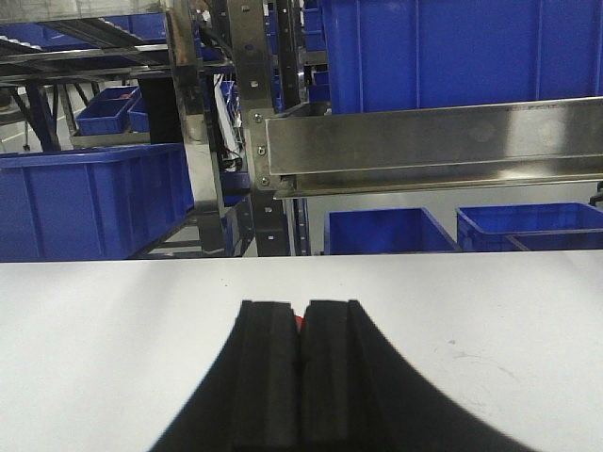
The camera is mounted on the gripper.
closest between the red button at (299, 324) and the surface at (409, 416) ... The surface at (409, 416)
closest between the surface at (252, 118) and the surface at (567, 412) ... The surface at (567, 412)
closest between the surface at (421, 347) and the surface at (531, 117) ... The surface at (421, 347)
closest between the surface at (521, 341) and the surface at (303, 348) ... The surface at (303, 348)
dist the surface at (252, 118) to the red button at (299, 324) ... 615 mm
